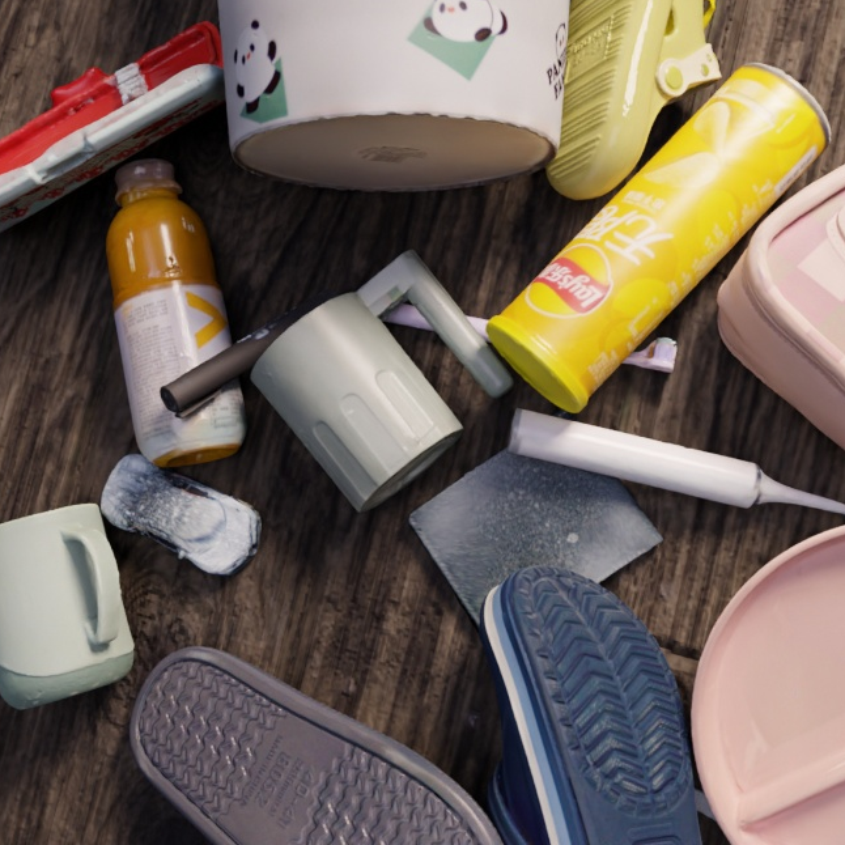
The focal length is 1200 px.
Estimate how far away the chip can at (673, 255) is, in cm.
67.4
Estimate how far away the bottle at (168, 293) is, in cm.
74.2
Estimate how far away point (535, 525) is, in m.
0.697
